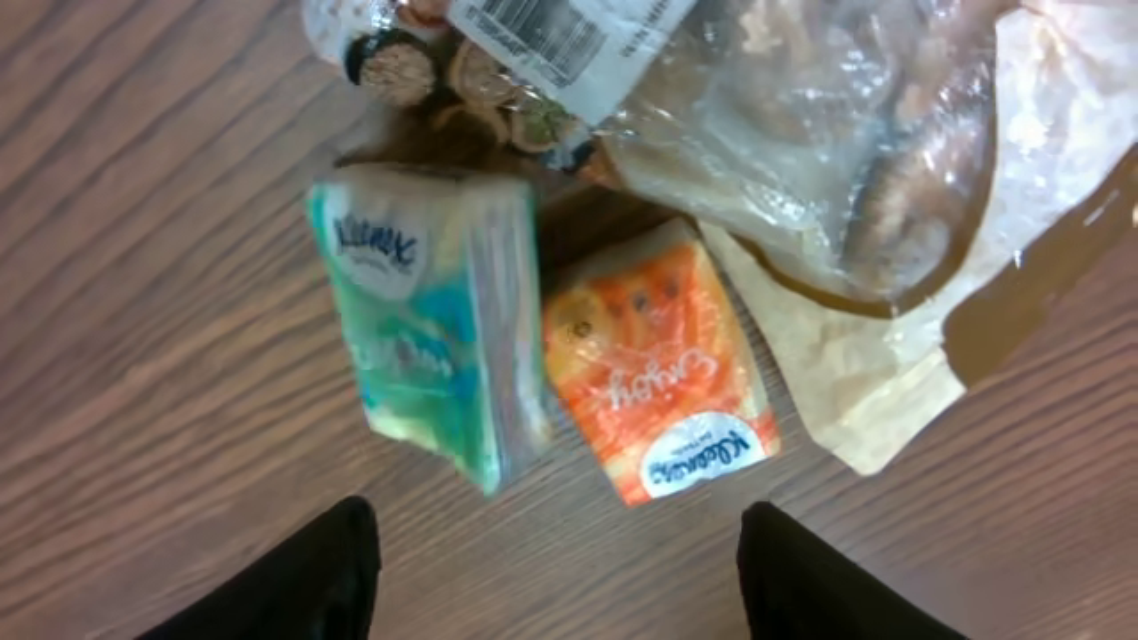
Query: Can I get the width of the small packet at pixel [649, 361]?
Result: About 5.3 cm
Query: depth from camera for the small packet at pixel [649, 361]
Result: About 15.7 cm
